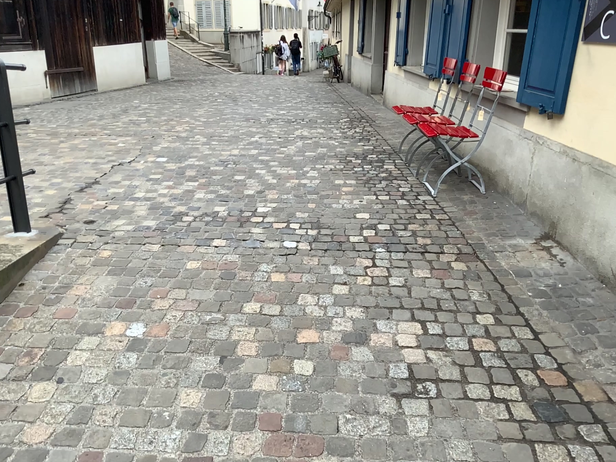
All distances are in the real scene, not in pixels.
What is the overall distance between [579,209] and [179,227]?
2382 millimetres

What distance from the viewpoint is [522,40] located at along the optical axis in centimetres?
360

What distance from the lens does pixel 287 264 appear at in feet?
9.81

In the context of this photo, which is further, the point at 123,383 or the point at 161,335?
the point at 161,335

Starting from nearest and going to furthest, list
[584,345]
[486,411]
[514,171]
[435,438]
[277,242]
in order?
[435,438] < [486,411] < [584,345] < [277,242] < [514,171]

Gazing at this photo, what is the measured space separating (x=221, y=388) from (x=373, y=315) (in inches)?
32.4

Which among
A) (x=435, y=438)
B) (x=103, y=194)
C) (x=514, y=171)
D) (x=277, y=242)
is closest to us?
(x=435, y=438)

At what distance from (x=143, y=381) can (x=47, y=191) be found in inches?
101

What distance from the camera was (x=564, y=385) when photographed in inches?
82.0

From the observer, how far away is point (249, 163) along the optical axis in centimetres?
497

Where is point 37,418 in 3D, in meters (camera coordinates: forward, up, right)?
(1.86, -0.66, -0.94)

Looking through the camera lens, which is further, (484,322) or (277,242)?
(277,242)

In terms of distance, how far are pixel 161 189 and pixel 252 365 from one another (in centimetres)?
243

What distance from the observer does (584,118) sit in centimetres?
289

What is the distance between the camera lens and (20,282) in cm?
275

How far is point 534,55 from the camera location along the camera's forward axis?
11.2 ft

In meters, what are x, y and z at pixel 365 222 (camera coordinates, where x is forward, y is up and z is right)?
(3.61, 0.06, 0.39)

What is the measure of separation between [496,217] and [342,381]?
2.06m

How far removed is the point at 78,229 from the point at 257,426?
6.98 feet

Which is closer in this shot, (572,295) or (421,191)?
(572,295)

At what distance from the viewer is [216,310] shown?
2.54 metres

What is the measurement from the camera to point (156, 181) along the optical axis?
4425 millimetres

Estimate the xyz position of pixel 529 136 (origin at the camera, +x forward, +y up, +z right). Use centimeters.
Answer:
(352, 62, 145)
